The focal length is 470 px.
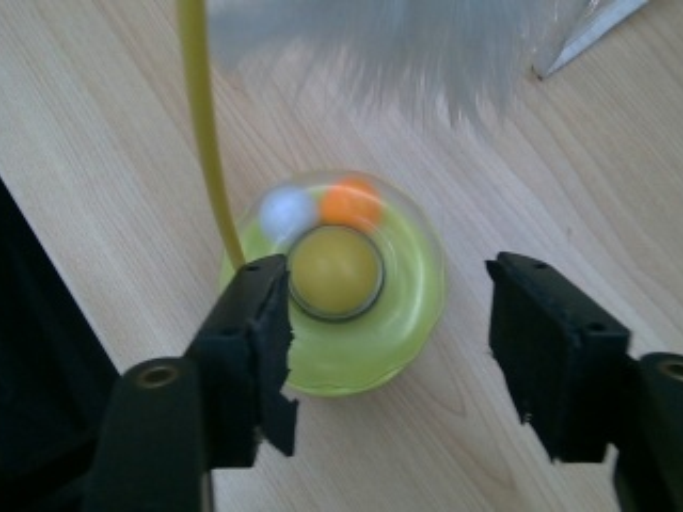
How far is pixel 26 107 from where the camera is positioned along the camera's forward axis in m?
0.23

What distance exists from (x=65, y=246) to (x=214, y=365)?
0.19 m

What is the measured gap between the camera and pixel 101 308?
0.711 feet

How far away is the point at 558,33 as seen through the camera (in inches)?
9.26

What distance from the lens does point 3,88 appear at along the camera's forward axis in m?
0.23

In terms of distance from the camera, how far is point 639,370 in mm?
66

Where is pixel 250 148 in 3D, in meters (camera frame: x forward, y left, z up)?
(0.236, 0.046, 0.055)

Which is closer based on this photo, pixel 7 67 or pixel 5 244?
pixel 7 67

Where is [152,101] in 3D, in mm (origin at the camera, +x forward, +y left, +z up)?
(236, 95, 78)

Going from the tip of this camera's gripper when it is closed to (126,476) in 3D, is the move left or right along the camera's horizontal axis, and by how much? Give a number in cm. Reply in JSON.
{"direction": "left", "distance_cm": 3.5}

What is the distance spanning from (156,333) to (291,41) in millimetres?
165

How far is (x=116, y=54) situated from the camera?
0.787ft

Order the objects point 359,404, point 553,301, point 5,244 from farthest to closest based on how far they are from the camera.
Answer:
point 5,244 → point 359,404 → point 553,301

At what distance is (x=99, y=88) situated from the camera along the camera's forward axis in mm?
236

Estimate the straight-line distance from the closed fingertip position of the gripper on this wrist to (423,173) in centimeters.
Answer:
14.0

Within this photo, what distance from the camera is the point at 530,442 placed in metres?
0.22

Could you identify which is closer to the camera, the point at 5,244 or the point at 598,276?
the point at 598,276

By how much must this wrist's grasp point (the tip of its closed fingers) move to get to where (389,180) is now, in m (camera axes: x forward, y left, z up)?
(0.126, -0.013, 0.045)

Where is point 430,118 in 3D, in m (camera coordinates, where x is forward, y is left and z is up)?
(0.245, -0.047, 0.073)

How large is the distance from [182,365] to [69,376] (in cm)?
23.0

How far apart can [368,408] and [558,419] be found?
6.03 inches

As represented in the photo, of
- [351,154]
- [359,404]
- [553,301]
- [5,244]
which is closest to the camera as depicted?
[553,301]

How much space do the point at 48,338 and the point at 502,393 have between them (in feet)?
0.80

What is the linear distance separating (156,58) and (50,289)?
0.14 metres

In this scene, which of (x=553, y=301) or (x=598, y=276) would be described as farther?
(x=598, y=276)

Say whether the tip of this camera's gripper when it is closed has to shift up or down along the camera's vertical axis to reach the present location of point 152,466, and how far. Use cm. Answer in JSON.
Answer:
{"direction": "down", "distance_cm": 1.7}

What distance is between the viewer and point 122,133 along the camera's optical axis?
232 millimetres
